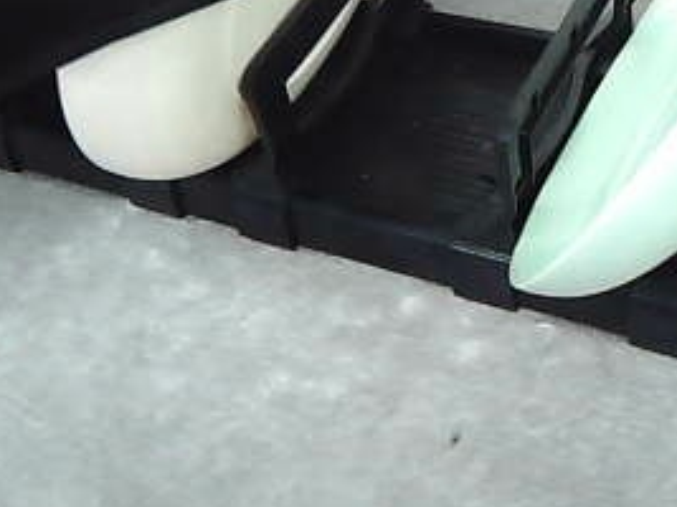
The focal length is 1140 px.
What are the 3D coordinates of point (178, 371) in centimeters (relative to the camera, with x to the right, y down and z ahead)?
(-5.4, 4.0, 39.5)

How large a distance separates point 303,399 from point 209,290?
0.209 ft

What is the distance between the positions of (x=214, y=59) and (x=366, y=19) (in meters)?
0.113

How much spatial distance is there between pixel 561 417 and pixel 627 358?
2.9 centimetres

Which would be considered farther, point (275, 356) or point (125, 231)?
point (125, 231)

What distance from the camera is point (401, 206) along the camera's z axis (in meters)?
0.413

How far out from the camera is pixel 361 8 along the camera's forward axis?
44.5cm

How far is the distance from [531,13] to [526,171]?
0.148m

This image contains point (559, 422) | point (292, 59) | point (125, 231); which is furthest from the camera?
point (125, 231)

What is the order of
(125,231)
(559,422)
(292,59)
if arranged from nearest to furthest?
(559,422) → (292,59) → (125,231)

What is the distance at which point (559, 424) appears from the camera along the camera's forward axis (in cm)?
34.5

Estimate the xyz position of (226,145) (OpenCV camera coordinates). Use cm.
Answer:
(-3.6, -3.4, 37.9)

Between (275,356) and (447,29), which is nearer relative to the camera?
(275,356)

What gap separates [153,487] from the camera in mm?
367

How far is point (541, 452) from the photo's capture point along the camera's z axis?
34.0 centimetres

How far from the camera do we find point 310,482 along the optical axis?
1.161 feet

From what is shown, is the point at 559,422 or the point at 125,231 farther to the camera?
the point at 125,231

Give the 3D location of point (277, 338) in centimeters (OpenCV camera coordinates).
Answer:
(-2.1, 2.9, 39.4)

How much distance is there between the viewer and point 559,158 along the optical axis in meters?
0.377

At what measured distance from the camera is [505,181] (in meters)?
0.342

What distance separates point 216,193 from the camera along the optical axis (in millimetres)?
420

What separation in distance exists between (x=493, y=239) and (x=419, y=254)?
0.027 metres

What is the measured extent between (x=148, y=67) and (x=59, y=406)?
131 mm
